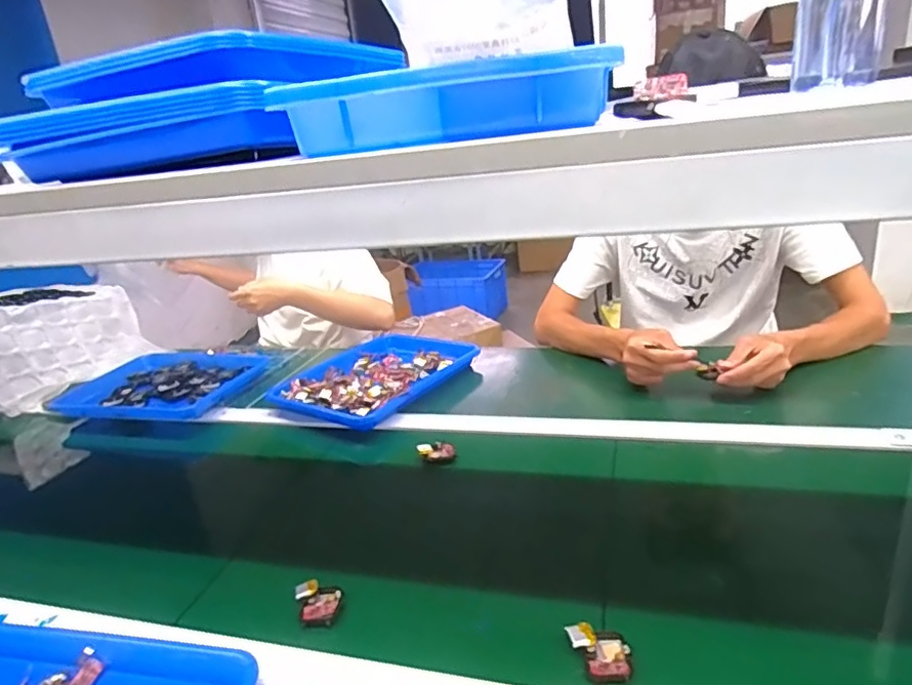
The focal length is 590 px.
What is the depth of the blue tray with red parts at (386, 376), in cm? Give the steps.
Edges: (266, 399), (479, 348)
True size ≈ 39.7 cm
Size in pixels = √((479 − 266)² + (399 − 348)²) = 219 px
Depth = focal length × true size / size in pixels = 590 × 39.7 / 219 = 107.0 cm
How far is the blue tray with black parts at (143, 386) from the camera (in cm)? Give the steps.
Edges: (46, 408), (269, 358)
True size ≈ 44.8 cm
Size in pixels = √((269 − 46)² + (408 − 358)²) = 229 px
Depth = focal length × true size / size in pixels = 590 × 44.8 / 229 = 115.4 cm
